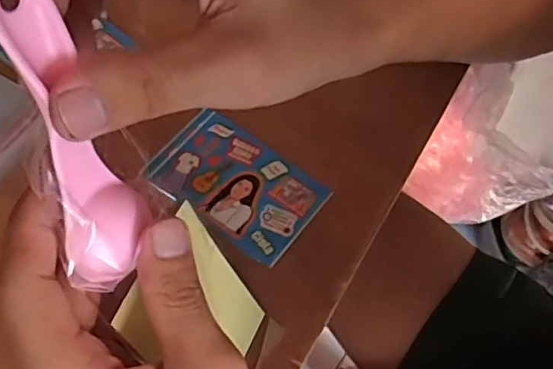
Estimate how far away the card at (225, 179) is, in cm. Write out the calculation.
Edges: (173, 136), (301, 232)
Actual span ~ 9.6 cm
Span in the image = sqrt((301 - 173)**2 + (232 - 136)**2) = 160 px
Focal length ~ 590 px
Depth = focal length * actual span / span in the image = 590 * 9.6 / 160 = 35.4 cm
